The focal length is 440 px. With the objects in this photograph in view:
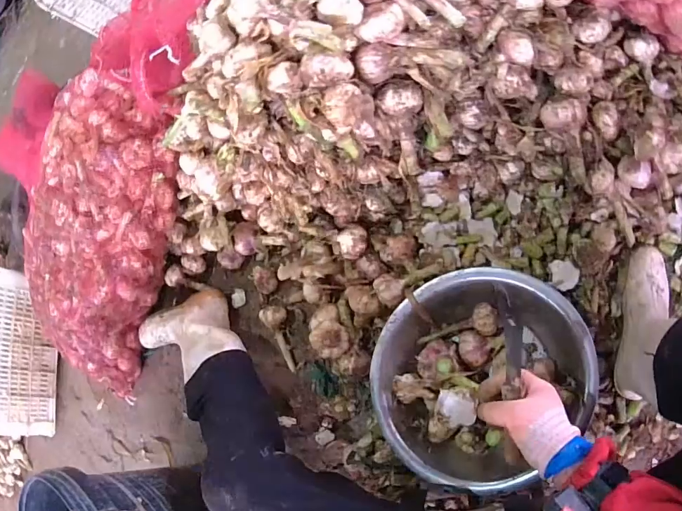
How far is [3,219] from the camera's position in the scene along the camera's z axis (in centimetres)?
171.8

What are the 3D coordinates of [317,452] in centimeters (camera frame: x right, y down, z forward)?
(-4.5, 37.6, 77.1)

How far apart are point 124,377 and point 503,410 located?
0.888 meters

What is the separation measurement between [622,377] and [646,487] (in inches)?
11.74

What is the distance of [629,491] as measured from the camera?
280 millimetres

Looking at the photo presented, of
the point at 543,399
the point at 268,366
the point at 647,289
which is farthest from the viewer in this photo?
the point at 268,366

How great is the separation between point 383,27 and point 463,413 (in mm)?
519

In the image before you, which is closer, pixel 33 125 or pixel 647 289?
pixel 647 289

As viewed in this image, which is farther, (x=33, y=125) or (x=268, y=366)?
(x=33, y=125)

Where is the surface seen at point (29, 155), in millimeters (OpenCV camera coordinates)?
(-952, -312, 1058)

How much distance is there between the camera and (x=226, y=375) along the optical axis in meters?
0.706

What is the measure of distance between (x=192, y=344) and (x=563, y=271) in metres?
0.671

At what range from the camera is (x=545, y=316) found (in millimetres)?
548

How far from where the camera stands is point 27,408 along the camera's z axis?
3.436 ft

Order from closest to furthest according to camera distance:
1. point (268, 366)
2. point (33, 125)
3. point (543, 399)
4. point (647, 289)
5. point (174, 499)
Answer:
point (543, 399)
point (647, 289)
point (174, 499)
point (268, 366)
point (33, 125)

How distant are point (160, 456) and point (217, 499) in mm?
545

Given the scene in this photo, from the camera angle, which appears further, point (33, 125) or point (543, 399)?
point (33, 125)

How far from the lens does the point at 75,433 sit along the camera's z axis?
3.592 feet

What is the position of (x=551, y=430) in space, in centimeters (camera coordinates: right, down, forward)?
(20.5, 16.9, 36.4)

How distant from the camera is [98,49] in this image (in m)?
0.983

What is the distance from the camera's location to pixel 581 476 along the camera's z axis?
318mm

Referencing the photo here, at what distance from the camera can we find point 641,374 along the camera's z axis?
18.08 inches

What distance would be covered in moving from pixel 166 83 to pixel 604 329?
863 mm
